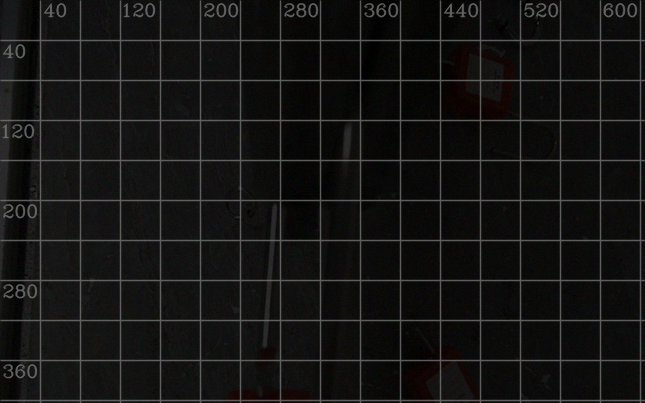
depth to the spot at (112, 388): 10 inches.
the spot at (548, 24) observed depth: 17 inches.
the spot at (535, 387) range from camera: 14 inches.
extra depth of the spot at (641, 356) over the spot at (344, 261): 13 inches.
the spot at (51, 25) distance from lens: 11 inches.
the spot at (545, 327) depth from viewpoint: 15 inches.
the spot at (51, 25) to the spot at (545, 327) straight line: 16 inches.
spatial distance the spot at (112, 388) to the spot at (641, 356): 16 inches.
